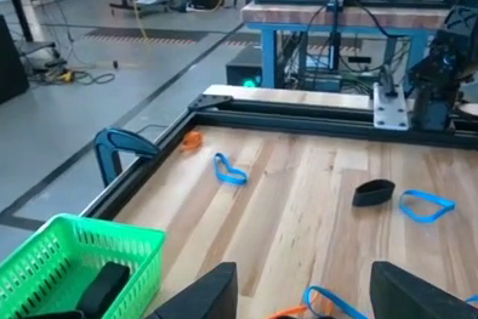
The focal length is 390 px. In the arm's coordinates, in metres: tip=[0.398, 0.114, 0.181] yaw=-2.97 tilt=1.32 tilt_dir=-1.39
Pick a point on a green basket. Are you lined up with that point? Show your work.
Green basket: pixel (41, 294)
Where the gripper would land if lowered vertically: below the picture
Offset right in the picture ≈ -0.216 m
Offset up in the picture ≈ 0.157 m
Picture right, in the arm's axes = (cos(yaw), sin(yaw)) = (cos(-2.97), sin(-2.97)) = (-0.985, -0.171)
Picture up, in the arm's axes = (-sin(yaw), cos(yaw)) = (0.171, -0.985)
Move = offset right · picture right + offset up · picture up = -0.216 · (-0.985, -0.171) + 0.157 · (0.171, -0.985) = (0.240, -0.118) m
New position = tip + move = (0.398, 0.114) + (0.240, -0.118) = (0.638, -0.004) m
Distance to move = √(0.240² + (-0.118)²) = 0.267 m
Lined up (within 0.02 m)? 0.267 ≥ 0.02, so no
